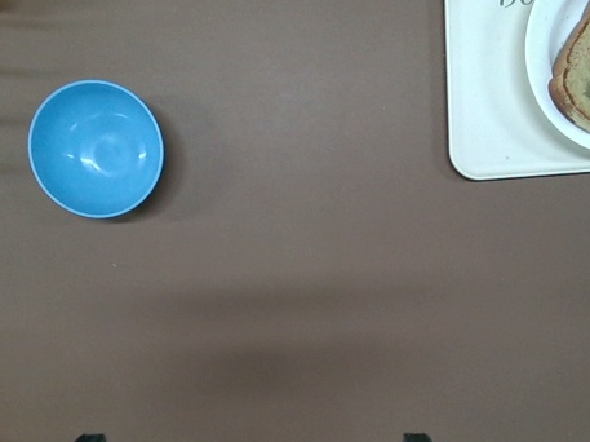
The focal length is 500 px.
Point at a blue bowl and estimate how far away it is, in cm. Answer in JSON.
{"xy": [96, 145], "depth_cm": 53.2}
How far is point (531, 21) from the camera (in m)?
0.505
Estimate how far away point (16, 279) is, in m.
0.564
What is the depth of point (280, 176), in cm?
54.9
